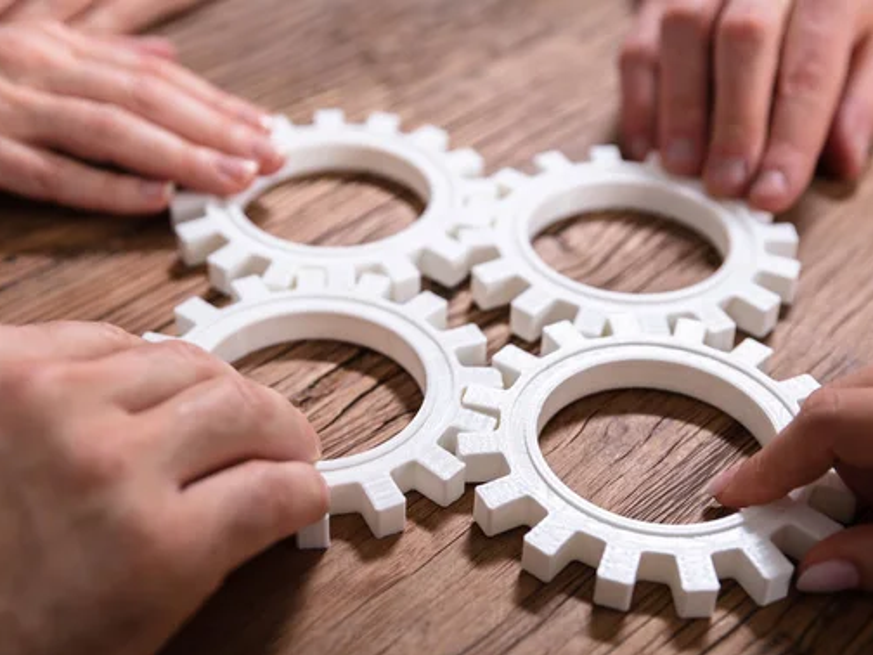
Query: Work out how far the white plastic gear at pixel (620, 534) is from the camera's viewpoint. Measure in centimeters.
Result: I'd estimate 47.1cm.
Query: Give your best guess for how wide the white plastic gear at pixel (620, 534) is. Measure in centimeters.
Result: 11.2cm
